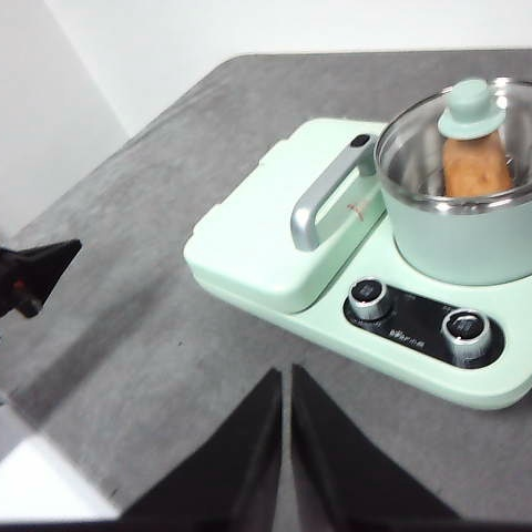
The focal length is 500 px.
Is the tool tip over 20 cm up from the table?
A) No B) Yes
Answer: B) Yes
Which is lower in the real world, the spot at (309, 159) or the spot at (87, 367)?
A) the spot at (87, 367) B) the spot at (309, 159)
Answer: A) the spot at (87, 367)
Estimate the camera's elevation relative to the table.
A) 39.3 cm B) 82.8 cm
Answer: A) 39.3 cm
